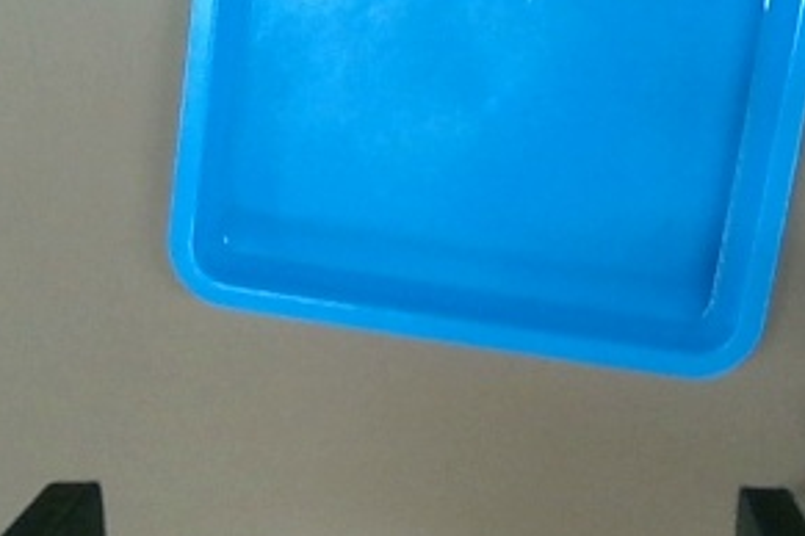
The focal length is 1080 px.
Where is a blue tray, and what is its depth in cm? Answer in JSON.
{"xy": [493, 89], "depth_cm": 60.4}
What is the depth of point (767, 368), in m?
0.629
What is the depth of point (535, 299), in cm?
62.0
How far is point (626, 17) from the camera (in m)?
0.596
